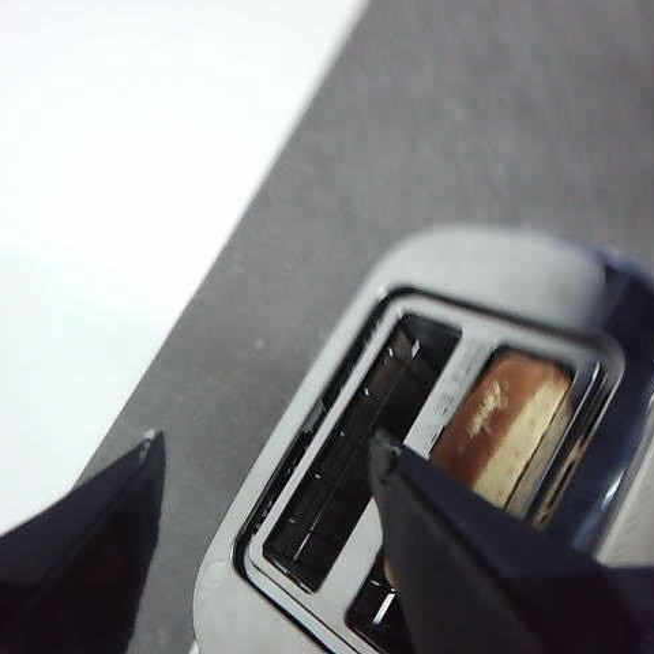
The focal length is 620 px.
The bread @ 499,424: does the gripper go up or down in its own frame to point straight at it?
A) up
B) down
B
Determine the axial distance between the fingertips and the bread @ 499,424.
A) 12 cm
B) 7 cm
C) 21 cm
A
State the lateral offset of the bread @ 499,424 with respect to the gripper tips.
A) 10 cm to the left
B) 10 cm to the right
B
